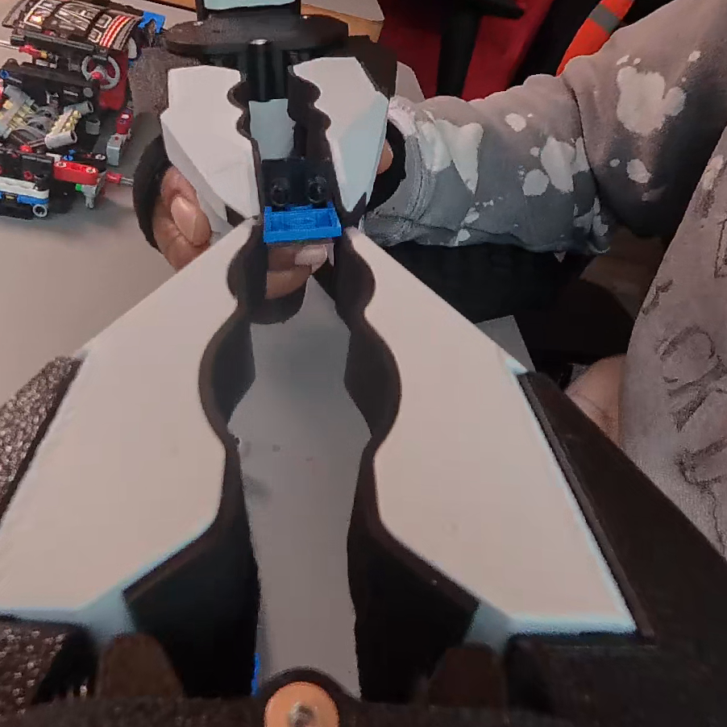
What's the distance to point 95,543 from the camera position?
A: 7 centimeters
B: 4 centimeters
A
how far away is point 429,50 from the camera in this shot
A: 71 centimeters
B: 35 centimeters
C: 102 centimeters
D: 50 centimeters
C
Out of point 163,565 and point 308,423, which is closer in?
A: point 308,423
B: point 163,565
B
